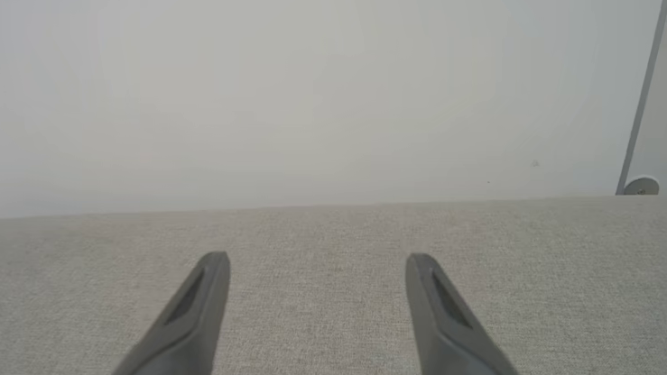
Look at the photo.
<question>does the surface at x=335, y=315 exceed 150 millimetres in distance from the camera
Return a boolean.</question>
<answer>true</answer>
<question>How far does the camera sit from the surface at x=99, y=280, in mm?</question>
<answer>about 342 millimetres</answer>
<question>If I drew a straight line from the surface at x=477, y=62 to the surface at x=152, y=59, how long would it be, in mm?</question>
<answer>about 386 millimetres</answer>
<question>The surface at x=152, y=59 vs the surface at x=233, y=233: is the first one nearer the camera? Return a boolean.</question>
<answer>false</answer>
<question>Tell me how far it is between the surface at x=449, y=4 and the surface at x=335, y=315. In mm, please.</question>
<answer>about 372 millimetres</answer>
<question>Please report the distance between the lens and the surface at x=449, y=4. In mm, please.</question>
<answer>about 496 millimetres</answer>
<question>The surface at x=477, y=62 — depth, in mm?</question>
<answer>about 522 millimetres</answer>
